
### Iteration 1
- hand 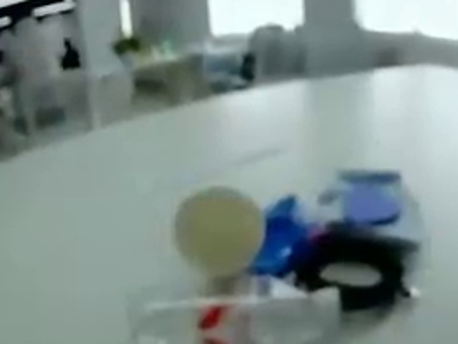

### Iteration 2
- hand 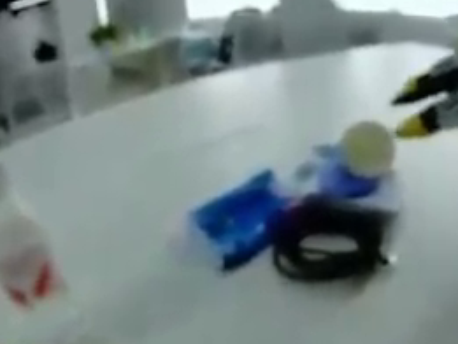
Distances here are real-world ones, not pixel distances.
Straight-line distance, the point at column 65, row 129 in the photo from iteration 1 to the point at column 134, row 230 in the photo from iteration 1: 197.4 centimetres.
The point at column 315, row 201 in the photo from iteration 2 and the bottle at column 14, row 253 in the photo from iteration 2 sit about 29.4 centimetres from each other.

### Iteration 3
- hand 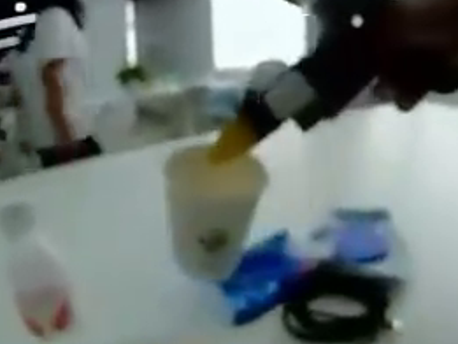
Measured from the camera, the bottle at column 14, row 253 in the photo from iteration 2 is 24.5 centimetres away.

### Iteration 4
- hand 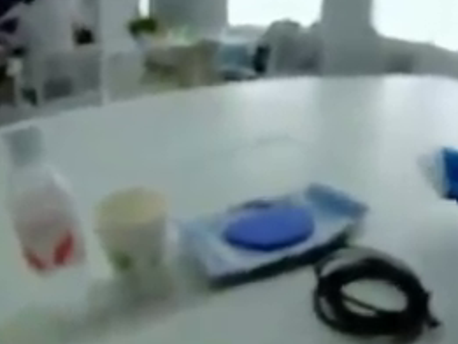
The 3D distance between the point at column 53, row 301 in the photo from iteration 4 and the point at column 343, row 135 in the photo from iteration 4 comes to 64.2 centimetres.
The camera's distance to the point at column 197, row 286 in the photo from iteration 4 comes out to 34.8 centimetres.
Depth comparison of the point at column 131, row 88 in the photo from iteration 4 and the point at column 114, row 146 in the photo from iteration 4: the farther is the point at column 131, row 88 in the photo from iteration 4.
